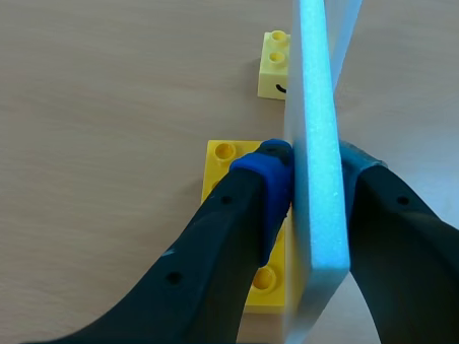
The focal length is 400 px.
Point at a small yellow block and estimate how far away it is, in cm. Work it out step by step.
Pixel: (275, 66)
Edge pixels: (270, 99), (277, 31)
Span in pixels = sqrt((277 - 270)**2 + (99 - 31)**2) = 68 px
Physical span ~ 3.7 cm
Depth = focal length * physical span / span in pixels = 400 * 3.7 / 68 = 21.8 cm
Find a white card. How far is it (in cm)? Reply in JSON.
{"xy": [321, 91], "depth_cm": 9.7}
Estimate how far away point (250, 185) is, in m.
0.10
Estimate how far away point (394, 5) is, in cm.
26.9
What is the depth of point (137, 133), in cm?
19.7
